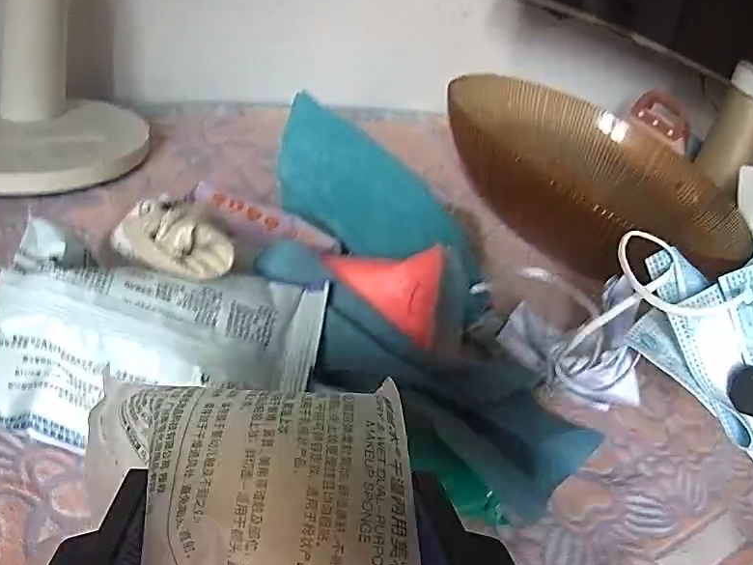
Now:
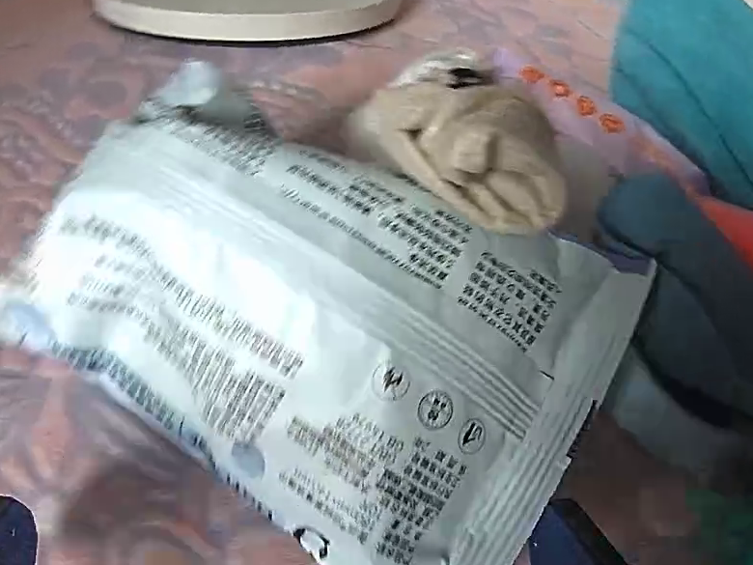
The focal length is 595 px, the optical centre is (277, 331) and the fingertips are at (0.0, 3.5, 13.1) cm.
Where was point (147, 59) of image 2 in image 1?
out of view
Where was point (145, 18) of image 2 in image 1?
out of view
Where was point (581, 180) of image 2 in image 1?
[244, 248]
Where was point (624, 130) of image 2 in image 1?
[280, 225]
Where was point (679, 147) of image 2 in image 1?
[320, 227]
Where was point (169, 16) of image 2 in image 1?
out of view
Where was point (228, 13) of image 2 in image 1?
[23, 171]
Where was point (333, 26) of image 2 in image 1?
[97, 175]
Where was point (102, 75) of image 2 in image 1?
out of view
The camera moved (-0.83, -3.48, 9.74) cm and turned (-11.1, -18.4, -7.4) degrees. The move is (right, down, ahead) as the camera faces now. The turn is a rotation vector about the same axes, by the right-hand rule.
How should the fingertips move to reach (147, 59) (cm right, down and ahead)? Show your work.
Match in image 1: out of view, so can't triangulate
Depth by eye ≈ 22.3 cm
Right of the camera ≈ -5.4 cm
Down from the camera ≈ -11.2 cm
Offset = (right, down, depth) - fingertips = (-5.4, -11.2, 22.3) - (0.0, 3.5, 13.1) = (-5.4, -14.7, 9.2) cm
Between the fingers? no
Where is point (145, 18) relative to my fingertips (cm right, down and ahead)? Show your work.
Match in image 1: out of view, so can't triangulate
Depth by eye ≈ 22.2 cm
Right of the camera ≈ -5.6 cm
Down from the camera ≈ -13.2 cm
Offset = (right, down, depth) - fingertips = (-5.6, -13.2, 22.2) - (0.0, 3.5, 13.1) = (-5.6, -16.7, 9.1) cm
Between the fingers? no
